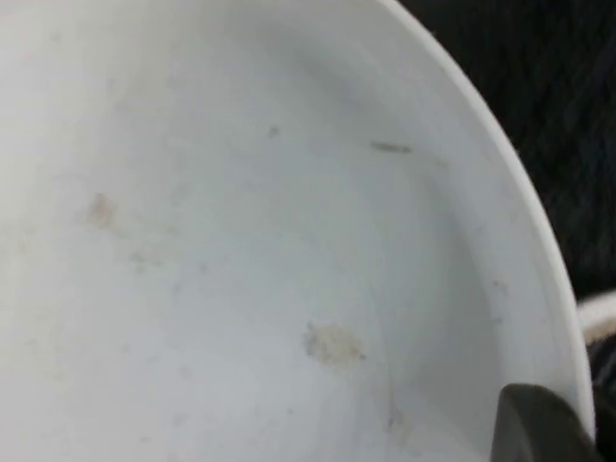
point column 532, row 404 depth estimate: 0.104 m
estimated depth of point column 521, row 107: 0.230 m
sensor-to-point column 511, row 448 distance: 0.104 m
